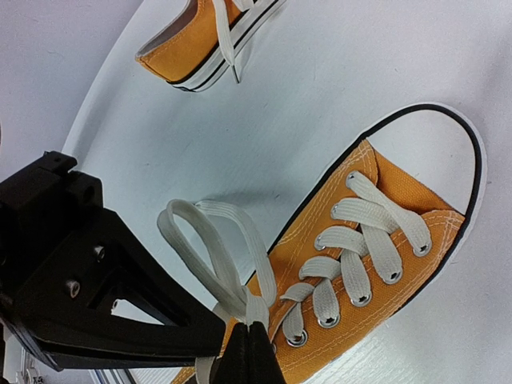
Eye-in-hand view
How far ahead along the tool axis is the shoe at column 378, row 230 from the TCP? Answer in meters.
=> 0.029 metres.
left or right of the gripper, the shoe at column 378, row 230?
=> Right.
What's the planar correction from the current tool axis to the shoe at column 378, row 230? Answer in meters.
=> Right by 0.053 metres and up by 0.025 metres.
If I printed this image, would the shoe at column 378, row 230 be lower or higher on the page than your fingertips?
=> Higher.
